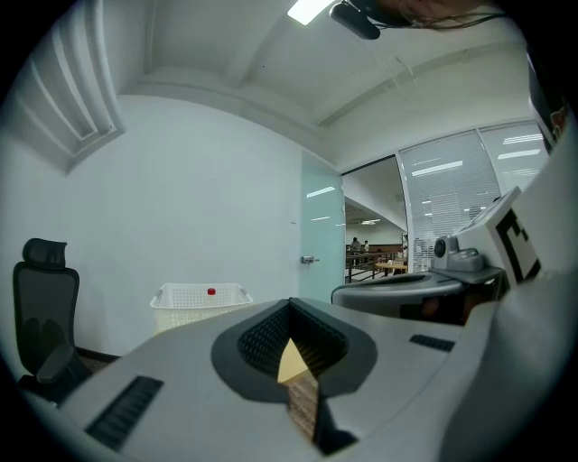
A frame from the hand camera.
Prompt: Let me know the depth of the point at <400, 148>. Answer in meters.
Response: 1.37m

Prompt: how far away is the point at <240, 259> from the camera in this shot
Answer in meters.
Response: 1.17m

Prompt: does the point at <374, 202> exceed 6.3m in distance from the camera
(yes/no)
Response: no

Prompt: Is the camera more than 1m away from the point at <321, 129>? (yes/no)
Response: yes

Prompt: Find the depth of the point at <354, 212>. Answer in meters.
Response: 4.34m

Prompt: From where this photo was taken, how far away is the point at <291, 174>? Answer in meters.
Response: 1.59m

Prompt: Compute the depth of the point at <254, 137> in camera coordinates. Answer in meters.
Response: 1.31m

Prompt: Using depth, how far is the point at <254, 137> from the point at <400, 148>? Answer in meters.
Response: 1.90m

